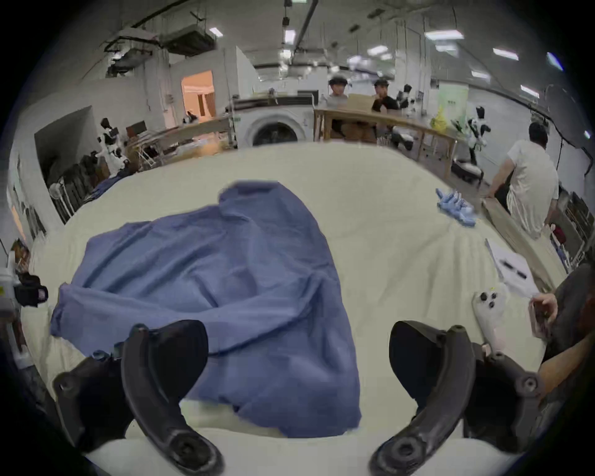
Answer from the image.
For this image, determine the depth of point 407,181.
19.5 inches

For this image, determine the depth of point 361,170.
21.3 inches

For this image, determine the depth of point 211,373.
5.1 inches

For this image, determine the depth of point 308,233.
10.9 inches

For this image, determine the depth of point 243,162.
24.1 inches

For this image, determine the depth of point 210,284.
8.0 inches

